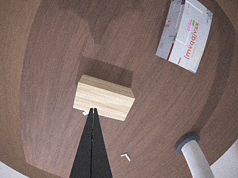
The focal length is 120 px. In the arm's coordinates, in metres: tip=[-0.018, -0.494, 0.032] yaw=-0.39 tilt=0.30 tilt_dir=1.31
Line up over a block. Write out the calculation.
Block: at (103, 97)
Spot straight below the gripper: (96, 92)
Offset right in the picture ≈ 0.010 m
Offset up in the picture ≈ -0.008 m
Picture right, in the arm's axes = (cos(yaw), sin(yaw)) = (cos(-0.39), sin(-0.39)) = (0.925, -0.380)
Picture up, in the arm's axes = (-sin(yaw), cos(yaw)) = (0.380, 0.925)
Move = offset right × picture right + offset up × picture up = 0.010 × (0.925, -0.380) + (-0.008) × (0.380, 0.925) = (0.006, -0.011) m
New position = tip + move = (-0.018, -0.494) + (0.006, -0.011) = (-0.012, -0.505) m
Distance to move = √(0.006² + (-0.011)²) = 0.013 m
Lined up before moving (within 0.02 m)? 0.013 < 0.02, so yes
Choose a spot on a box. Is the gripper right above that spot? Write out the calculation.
Box: at (185, 32)
Spot straight below the gripper: (96, 92)
Offset right in the picture ≈ 0.121 m
Offset up in the picture ≈ 0.097 m
Picture right, in the arm's axes = (cos(yaw), sin(yaw)) = (cos(-0.39), sin(-0.39)) = (0.925, -0.380)
Picture up, in the arm's axes = (-sin(yaw), cos(yaw)) = (0.380, 0.925)
Move = offset right × picture right + offset up × picture up = 0.121 × (0.925, -0.380) + 0.097 × (0.380, 0.925) = (0.149, 0.044) m
New position = tip + move = (-0.018, -0.494) + (0.149, 0.044) = (0.131, -0.450) m
Distance to move = √(0.149² + 0.044²) = 0.155 m
Lined up (within 0.02 m)? 0.155 ≥ 0.02, so no
